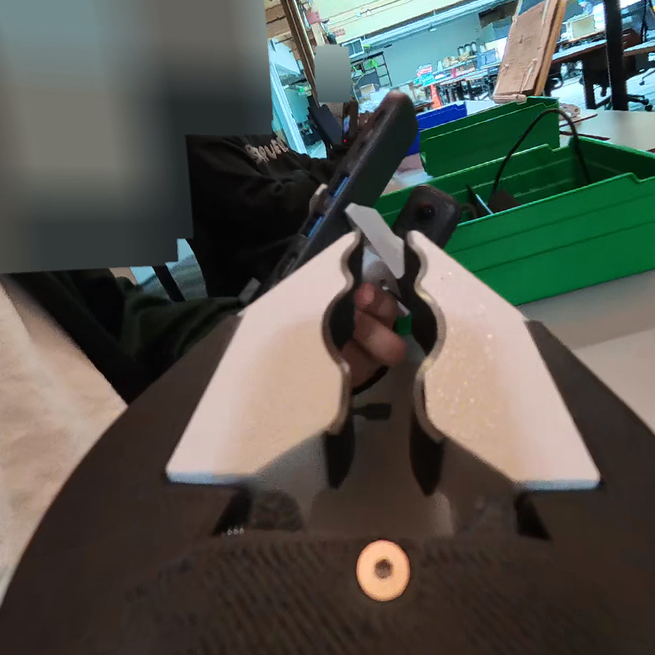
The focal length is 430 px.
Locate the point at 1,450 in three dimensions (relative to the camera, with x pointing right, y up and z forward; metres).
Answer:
(-0.160, -0.057, 0.255)

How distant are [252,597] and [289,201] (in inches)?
41.03

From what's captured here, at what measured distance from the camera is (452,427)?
71 millimetres

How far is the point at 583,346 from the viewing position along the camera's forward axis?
0.32 metres

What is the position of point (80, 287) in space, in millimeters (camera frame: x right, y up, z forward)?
(-194, 38, 380)

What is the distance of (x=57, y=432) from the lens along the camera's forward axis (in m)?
0.28

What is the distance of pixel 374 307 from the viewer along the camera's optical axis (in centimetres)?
26.5

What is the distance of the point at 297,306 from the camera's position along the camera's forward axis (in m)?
0.10

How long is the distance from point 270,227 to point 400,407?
80.1 cm

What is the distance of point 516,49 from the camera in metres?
1.06

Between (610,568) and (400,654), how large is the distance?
1.12 inches

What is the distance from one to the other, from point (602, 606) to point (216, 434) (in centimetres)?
5.6

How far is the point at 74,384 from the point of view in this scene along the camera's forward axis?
311 millimetres

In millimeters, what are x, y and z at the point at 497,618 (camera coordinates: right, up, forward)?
(19, -30, 49)

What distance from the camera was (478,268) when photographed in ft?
1.24

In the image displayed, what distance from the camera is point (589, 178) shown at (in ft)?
1.49
